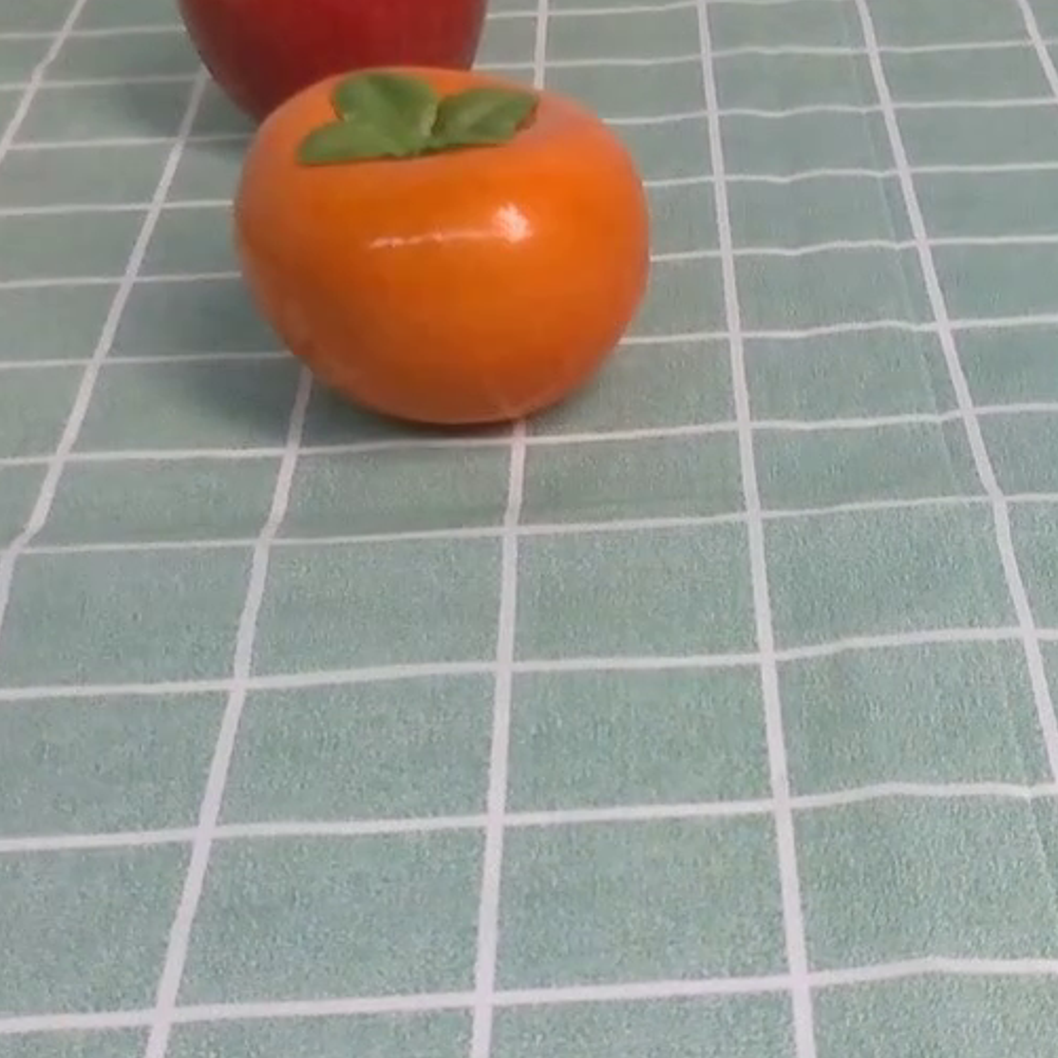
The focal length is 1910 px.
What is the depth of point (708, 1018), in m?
0.303
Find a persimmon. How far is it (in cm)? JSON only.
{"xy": [444, 250], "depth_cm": 39.5}
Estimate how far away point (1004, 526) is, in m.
0.402
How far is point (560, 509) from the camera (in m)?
0.415
